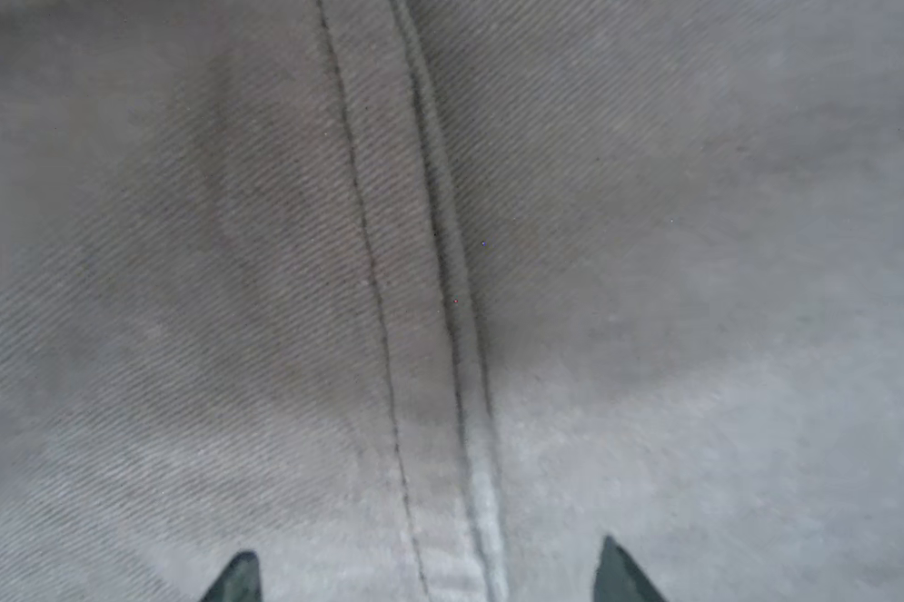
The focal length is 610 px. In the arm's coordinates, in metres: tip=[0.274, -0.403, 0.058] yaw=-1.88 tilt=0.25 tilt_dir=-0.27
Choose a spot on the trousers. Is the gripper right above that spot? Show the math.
Trousers: at (802, 136)
Going straight down, the gripper lands at: (428, 430)
Gap right in the image ≈ 0.071 m
Gap up in the image ≈ 0.060 m
Image right, in the arm's axes = (cos(yaw), sin(yaw)) = (cos(-1.88), sin(-1.88)) = (-0.304, -0.953)
Image up, in the arm's axes = (-sin(yaw), cos(yaw)) = (0.953, -0.304)
Move = gap right × image right + gap up × image up = 0.071 × (-0.304, -0.953) + 0.060 × (0.953, -0.304) = (0.036, -0.086) m
New position = tip + move = (0.274, -0.403) + (0.036, -0.086) = (0.310, -0.489) m
Length of the move = √(0.036² + (-0.086)²) = 0.093 m
Lined up (within 0.02 m)? 0.093 ≥ 0.02, so no
